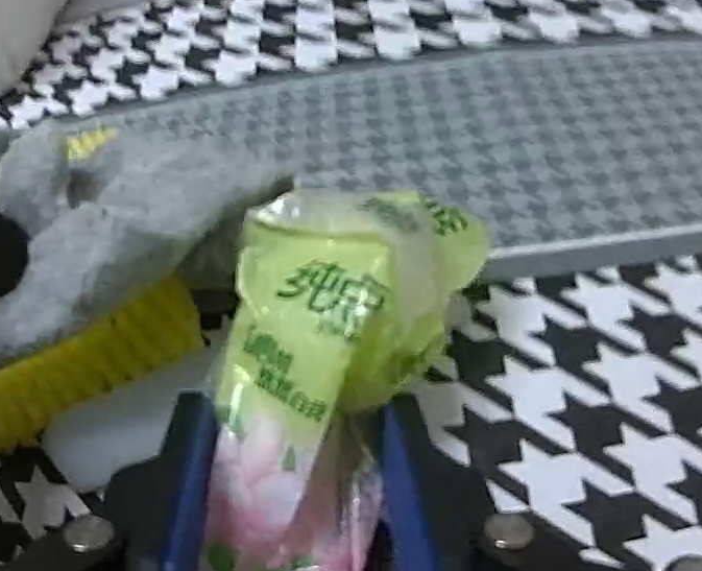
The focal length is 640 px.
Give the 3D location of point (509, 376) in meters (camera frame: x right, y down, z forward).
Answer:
(0.039, 0.022, 0.152)

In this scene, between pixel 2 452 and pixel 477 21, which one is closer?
pixel 2 452

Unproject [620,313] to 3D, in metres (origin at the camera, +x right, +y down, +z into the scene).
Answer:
(0.071, 0.008, 0.158)

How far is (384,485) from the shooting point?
0.108 metres

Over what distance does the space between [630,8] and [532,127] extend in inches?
4.45

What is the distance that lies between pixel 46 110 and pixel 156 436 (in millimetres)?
208

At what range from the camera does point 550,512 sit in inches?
5.04

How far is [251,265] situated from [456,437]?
0.206 ft

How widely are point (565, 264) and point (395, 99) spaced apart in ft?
0.324

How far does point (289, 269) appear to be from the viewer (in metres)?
0.115

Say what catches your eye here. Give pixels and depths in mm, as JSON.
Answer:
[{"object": "green tissue pack", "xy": [306, 341], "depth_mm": 107}]

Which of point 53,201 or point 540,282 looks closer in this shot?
point 53,201

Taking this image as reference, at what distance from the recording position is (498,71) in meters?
0.236

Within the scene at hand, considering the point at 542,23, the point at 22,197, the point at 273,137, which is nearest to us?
the point at 22,197

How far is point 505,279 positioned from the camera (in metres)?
0.171

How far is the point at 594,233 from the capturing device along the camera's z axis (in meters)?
0.177

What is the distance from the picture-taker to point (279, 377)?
0.109m

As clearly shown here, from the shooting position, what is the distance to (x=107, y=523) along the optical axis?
79 mm
